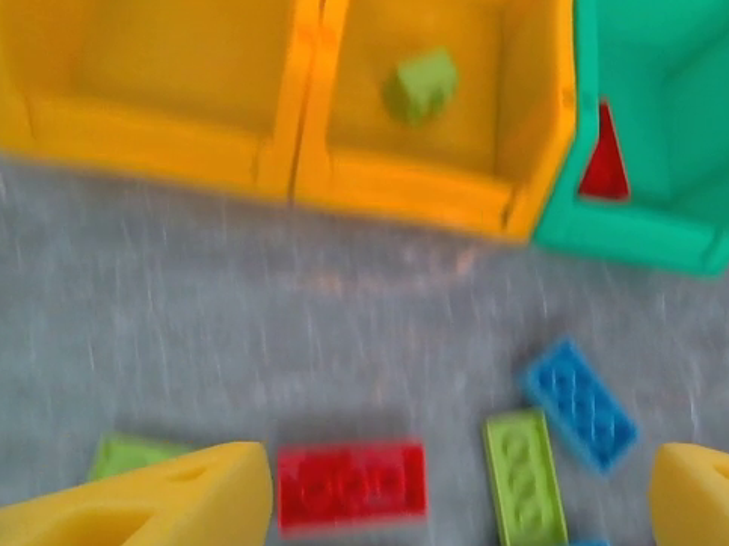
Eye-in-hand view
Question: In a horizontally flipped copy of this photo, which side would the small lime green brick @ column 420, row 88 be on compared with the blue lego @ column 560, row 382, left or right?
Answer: right

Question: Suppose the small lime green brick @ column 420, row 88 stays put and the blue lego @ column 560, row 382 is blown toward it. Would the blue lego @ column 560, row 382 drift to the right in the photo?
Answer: no

